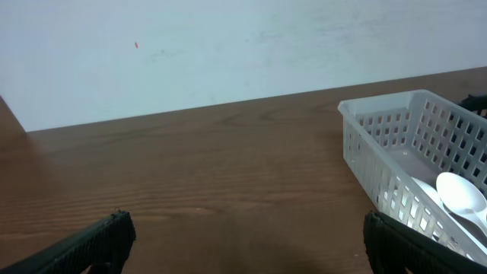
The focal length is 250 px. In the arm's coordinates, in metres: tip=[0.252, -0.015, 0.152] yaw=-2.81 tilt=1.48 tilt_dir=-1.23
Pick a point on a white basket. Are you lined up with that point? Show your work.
White basket: at (413, 135)
Going straight down, the gripper lands: below the image
Offset right in the image ≈ 0.233 m
Offset up in the image ≈ 0.248 m
Image right, in the arm's axes = (cos(yaw), sin(yaw)) = (cos(-2.81), sin(-2.81)) = (-0.946, -0.326)
Image up, in the arm's axes = (-sin(yaw), cos(yaw)) = (0.326, -0.946)
Move = offset right × image right + offset up × image up = 0.233 × (-0.946, -0.326) + 0.248 × (0.326, -0.946) = (-0.140, -0.311) m
New position = tip + move = (0.252, -0.015) + (-0.140, -0.311) = (0.112, -0.326) m
Distance to move = √((-0.140)² + (-0.311)²) = 0.341 m
Lined up (within 0.02 m)? 0.341 ≥ 0.02, so no
